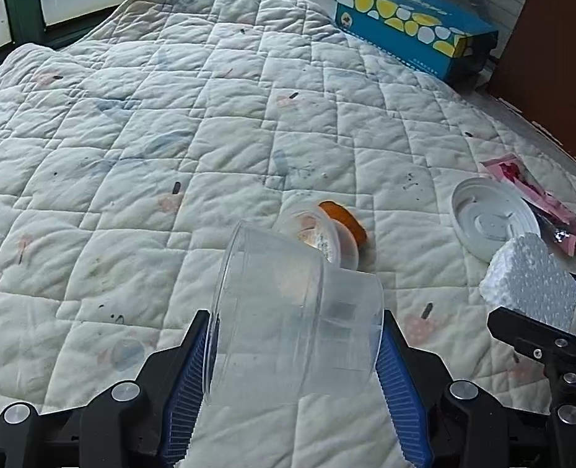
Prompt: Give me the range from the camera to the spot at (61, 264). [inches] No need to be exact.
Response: About 10 in.

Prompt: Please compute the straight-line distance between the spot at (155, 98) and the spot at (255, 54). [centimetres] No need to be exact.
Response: About 16 cm.

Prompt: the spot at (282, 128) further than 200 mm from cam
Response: Yes.

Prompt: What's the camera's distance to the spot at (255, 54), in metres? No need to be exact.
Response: About 0.46 m.

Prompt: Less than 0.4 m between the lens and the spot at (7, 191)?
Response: Yes.

